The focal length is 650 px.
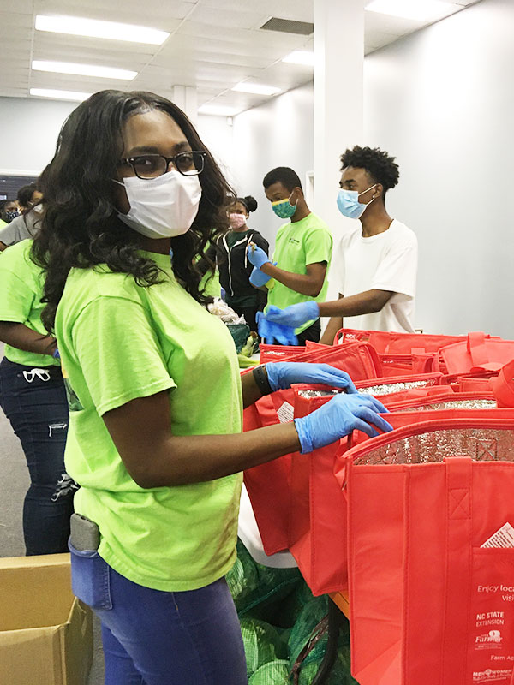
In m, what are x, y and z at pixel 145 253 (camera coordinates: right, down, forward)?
(-0.18, -0.14, 1.05)

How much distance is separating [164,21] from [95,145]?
18.3 feet

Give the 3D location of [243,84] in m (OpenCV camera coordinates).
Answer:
(-0.17, -3.36, 8.51)

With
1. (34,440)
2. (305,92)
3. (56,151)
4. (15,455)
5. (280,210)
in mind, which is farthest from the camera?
(305,92)

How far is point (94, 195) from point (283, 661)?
1.26 m

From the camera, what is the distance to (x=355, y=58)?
4.82 meters

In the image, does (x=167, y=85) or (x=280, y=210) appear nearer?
(x=280, y=210)

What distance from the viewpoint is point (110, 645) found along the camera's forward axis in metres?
1.14

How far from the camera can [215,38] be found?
640cm

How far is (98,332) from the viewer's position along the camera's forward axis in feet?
2.92

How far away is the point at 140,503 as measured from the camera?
976mm

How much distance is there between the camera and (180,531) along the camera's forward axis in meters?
0.99

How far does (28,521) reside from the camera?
2.15m

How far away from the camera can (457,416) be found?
0.99 meters

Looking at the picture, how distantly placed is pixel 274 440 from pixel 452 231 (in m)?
5.08

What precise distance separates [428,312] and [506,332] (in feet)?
3.26

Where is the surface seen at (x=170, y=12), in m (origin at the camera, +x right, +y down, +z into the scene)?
(-0.74, -2.84, 5.62)

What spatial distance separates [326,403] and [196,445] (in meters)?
0.24

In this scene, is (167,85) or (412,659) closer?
(412,659)

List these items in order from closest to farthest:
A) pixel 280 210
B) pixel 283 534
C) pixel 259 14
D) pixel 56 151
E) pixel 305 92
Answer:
1. pixel 56 151
2. pixel 283 534
3. pixel 280 210
4. pixel 259 14
5. pixel 305 92

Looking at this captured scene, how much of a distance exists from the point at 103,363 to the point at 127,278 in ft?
0.43

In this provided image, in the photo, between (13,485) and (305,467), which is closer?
(305,467)

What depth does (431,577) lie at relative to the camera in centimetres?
84
